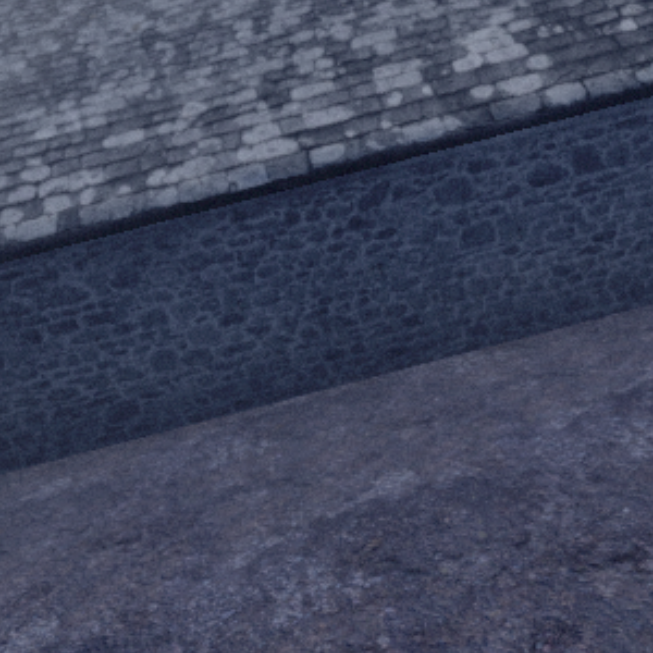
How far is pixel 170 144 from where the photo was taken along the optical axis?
9.45 meters

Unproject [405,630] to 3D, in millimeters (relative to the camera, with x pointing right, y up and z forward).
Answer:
(546, -2058, 4535)

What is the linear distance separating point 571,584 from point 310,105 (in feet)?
22.8

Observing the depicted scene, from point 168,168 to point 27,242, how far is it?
1.93 metres

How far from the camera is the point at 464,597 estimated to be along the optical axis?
4.68 metres

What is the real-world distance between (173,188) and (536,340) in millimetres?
5105

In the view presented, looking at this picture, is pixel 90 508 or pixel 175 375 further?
pixel 175 375

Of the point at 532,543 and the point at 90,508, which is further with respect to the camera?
the point at 90,508

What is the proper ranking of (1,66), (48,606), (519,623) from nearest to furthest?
(519,623) < (48,606) < (1,66)

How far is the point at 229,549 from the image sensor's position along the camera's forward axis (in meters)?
6.23

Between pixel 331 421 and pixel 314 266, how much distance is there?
2094mm

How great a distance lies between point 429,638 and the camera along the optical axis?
439cm

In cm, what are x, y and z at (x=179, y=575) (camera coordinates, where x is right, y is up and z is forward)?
(-125, -218, 604)

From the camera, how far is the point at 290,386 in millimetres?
9663

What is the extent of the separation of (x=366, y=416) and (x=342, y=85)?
4.40 metres

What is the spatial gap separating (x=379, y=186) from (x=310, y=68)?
2.03m

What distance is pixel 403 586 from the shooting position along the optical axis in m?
4.99

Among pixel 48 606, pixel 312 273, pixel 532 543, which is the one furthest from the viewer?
pixel 312 273

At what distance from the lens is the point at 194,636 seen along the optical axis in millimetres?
5151

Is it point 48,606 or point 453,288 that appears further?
point 453,288

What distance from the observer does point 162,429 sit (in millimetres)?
9806

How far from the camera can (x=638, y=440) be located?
602 cm

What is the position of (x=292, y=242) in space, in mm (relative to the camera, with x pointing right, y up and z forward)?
(-394, 1051, 9185)
